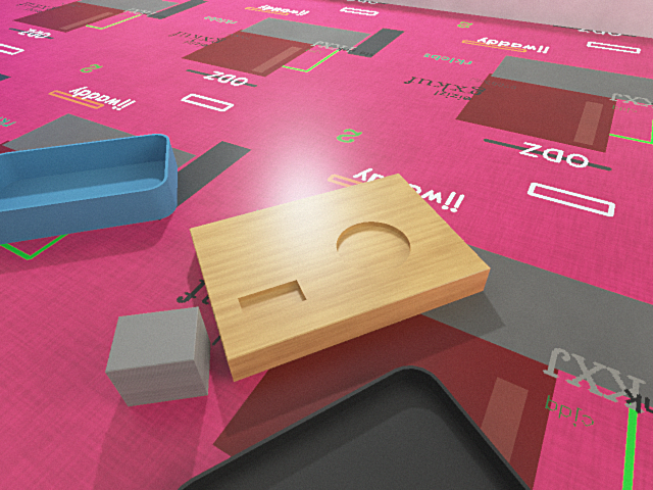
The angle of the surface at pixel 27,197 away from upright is 90°.
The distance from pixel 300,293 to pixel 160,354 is 0.079 m.
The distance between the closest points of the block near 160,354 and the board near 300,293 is 0.006 m.
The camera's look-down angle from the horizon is 43°.
